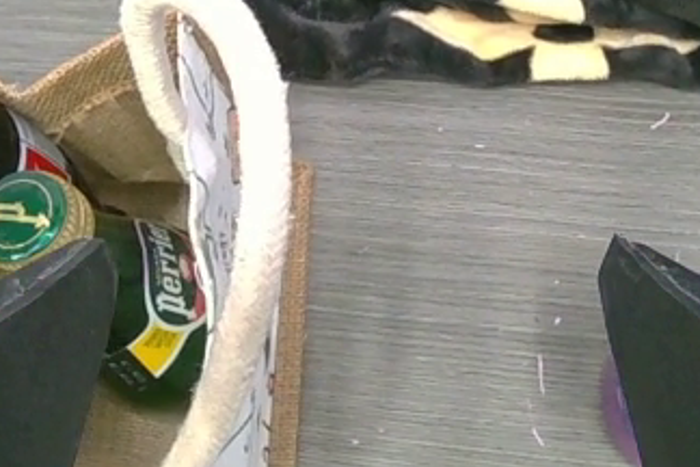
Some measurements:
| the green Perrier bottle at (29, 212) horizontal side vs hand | left |
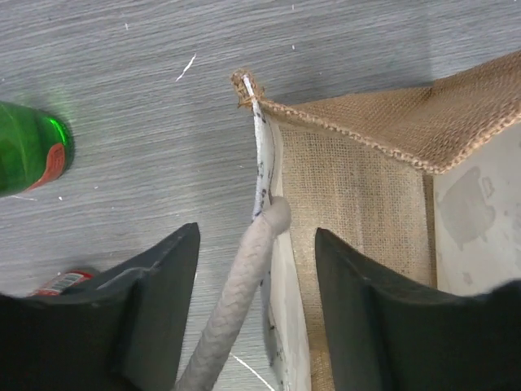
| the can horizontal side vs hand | left |
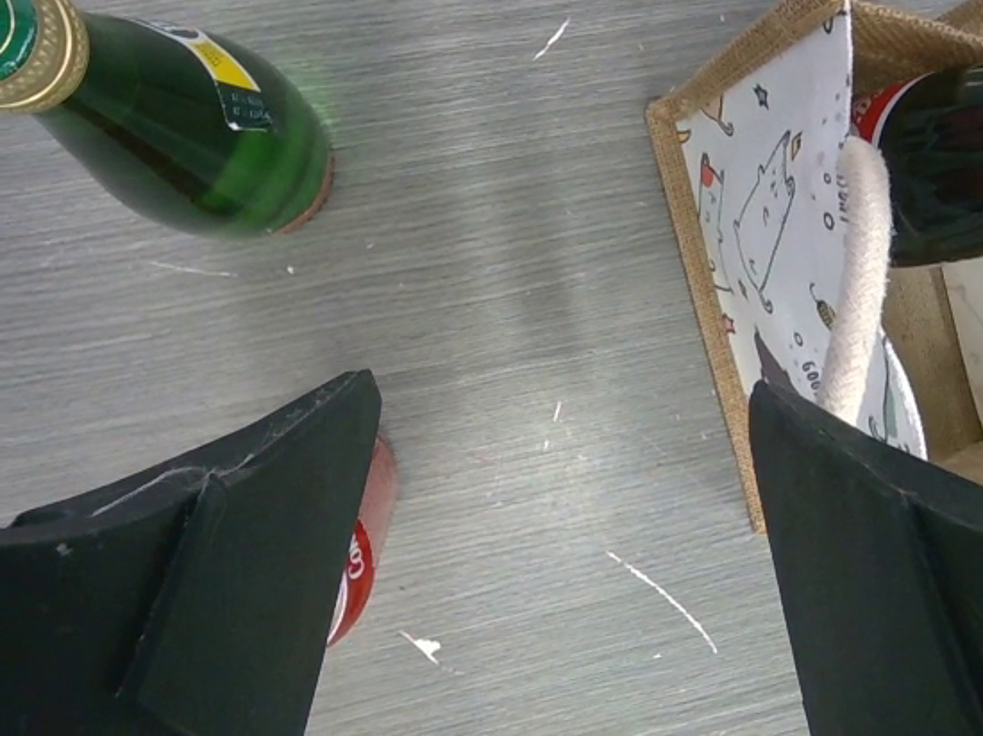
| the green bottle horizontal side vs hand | left |
